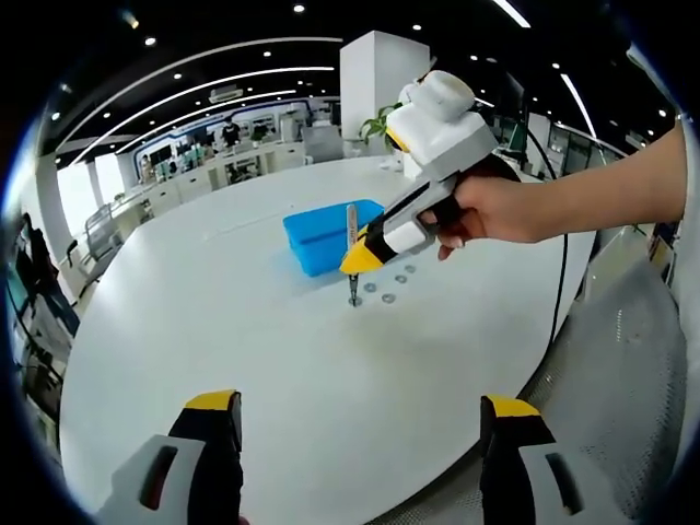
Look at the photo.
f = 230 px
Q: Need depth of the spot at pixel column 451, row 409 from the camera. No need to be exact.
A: 18 cm
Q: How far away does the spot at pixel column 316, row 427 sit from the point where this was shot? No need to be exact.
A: 17 cm
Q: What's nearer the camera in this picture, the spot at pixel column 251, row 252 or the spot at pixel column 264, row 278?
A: The spot at pixel column 264, row 278
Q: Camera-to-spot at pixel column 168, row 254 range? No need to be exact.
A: 42 cm
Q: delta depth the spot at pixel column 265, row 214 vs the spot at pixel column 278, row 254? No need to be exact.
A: 15 cm
